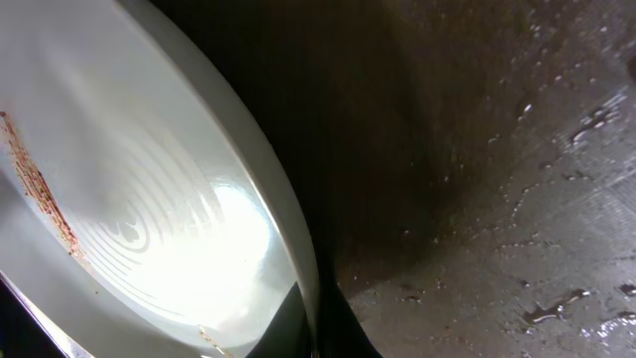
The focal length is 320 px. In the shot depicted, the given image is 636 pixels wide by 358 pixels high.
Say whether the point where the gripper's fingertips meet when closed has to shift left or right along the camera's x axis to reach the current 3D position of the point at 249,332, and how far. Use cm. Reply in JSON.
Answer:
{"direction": "left", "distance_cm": 2.5}

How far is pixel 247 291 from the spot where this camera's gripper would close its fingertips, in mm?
31

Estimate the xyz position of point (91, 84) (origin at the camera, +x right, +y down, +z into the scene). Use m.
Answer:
(-0.069, -0.029, 0.099)

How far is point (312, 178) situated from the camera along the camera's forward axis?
82mm

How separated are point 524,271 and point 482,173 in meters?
0.025

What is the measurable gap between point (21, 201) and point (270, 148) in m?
0.157

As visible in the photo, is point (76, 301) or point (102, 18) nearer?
point (102, 18)

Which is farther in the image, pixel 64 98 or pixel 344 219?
pixel 64 98

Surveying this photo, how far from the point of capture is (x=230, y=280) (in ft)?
0.381

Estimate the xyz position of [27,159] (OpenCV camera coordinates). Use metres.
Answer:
(-0.125, -0.008, 0.139)

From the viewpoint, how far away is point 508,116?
0.056 metres

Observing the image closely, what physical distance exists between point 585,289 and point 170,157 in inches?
4.30

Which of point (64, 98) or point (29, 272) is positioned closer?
point (64, 98)

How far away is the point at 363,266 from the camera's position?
0.087 m

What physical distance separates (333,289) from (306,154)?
1.40 inches

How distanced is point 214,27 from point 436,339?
98 mm

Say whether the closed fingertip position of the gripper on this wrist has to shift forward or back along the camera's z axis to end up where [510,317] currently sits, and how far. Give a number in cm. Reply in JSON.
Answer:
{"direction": "back", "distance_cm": 1.9}

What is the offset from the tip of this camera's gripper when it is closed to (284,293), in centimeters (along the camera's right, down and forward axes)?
(-0.9, 0.2, 0.8)

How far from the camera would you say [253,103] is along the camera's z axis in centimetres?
7.8

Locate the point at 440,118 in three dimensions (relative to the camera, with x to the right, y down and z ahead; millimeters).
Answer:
(24, -11, 61)

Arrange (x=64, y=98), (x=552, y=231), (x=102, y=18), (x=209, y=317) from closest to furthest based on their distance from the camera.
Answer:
(x=552, y=231) → (x=102, y=18) → (x=64, y=98) → (x=209, y=317)

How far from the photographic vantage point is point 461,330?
84 mm

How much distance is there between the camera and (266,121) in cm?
7.9

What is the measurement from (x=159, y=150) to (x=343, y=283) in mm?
69

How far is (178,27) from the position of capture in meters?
0.077

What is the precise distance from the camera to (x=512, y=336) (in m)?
0.078

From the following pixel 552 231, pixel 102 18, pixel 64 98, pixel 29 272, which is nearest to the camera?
pixel 552 231
